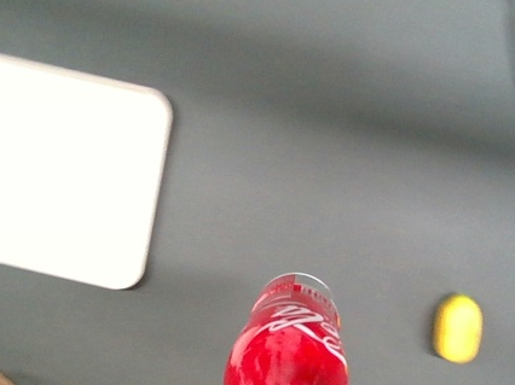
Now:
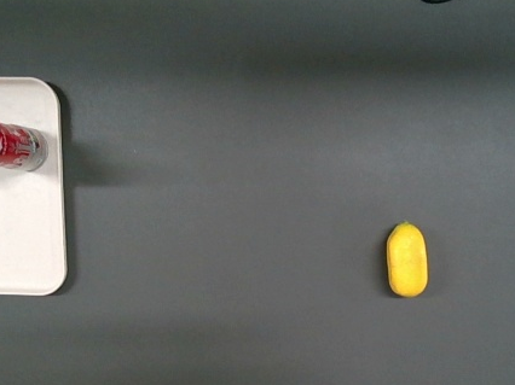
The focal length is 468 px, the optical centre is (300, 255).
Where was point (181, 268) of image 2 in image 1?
[250, 290]
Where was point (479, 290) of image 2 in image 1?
[513, 365]
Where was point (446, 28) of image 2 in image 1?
out of view
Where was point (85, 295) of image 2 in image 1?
[154, 294]
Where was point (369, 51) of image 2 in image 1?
[466, 131]
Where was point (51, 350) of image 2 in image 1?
[112, 338]
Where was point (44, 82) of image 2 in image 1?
[164, 96]
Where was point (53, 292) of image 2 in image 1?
[126, 286]
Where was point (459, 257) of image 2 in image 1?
[503, 333]
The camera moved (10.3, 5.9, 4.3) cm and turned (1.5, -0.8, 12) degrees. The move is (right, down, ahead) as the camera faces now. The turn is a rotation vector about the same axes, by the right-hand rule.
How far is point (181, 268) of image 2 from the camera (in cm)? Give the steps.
In image 1: (250, 290)
Lens distortion: small
Corrected for the turn = (250, 290) rotated by (-1.5, 0.8, -12) degrees = (266, 311)
Disparity in x = 266 − 181 = 85 px
Pixels from centre = 266 − 300 = -34 px
Depth = (focal length × move right − pixels from centre × move ahead) ÷ disparity = (468 × 10.3 − (-34) × 4.3) ÷ 85 = (4820.4 − (-146.2)) ÷ 85 = 4966.6 ÷ 85 = 58.4 cm
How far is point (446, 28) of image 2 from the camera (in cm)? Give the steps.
In image 1: out of view, so can't triangulate
Depth by eye ≈ 54.5 cm
